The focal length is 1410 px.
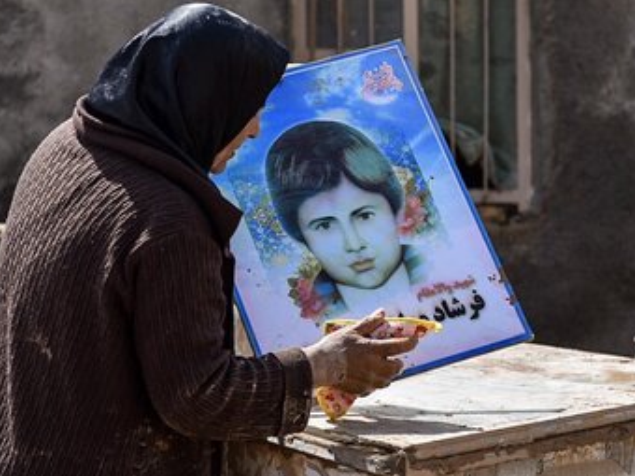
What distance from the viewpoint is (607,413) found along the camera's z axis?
2559 millimetres

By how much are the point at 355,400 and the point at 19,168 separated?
3.91 metres

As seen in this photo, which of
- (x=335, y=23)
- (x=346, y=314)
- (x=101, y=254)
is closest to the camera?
(x=101, y=254)

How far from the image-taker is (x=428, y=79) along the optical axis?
6.15m

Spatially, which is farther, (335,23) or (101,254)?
(335,23)

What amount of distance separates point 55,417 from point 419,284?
35.5 inches

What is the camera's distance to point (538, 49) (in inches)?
235

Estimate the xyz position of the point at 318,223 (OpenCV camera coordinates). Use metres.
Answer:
(0.00, -0.03, 2.92)

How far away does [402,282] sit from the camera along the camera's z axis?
2.90 metres

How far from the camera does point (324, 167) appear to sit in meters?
2.95

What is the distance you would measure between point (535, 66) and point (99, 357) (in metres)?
4.06

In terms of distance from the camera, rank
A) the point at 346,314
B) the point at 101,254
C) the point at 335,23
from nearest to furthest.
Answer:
the point at 101,254, the point at 346,314, the point at 335,23

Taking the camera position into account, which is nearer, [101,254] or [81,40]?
[101,254]

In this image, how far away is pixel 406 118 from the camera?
2975mm

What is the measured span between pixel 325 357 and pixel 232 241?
0.56 metres

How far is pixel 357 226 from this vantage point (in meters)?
2.92

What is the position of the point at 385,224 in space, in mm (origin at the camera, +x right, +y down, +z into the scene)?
(141, -27, 2921)

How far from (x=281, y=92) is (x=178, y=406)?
94 cm

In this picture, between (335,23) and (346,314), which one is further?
(335,23)

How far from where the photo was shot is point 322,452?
2.41 meters

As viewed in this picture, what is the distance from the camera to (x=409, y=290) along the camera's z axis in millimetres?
2894

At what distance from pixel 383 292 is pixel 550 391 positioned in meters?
0.40

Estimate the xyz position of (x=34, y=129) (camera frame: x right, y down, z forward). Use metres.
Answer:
(-1.25, -0.48, 6.30)
